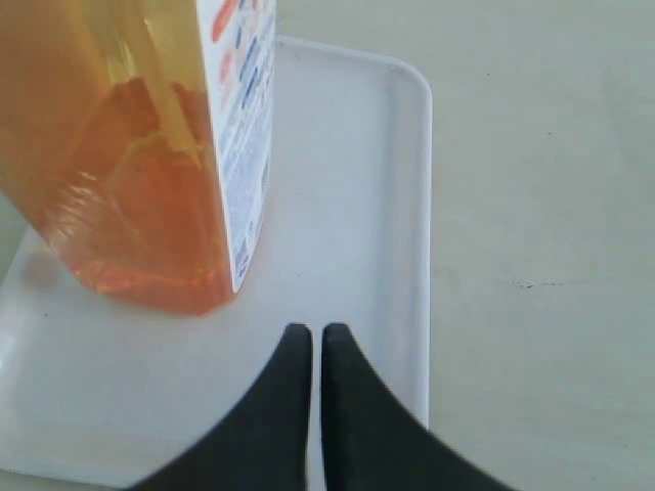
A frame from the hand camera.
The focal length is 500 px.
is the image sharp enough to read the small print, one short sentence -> No, the image is soft and the small print is too blurry to read.
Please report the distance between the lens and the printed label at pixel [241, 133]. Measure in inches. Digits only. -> 6.2
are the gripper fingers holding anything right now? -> No, nothing between them.
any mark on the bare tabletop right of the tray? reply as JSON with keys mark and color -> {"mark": "thin short line or scratch", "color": "dark"}
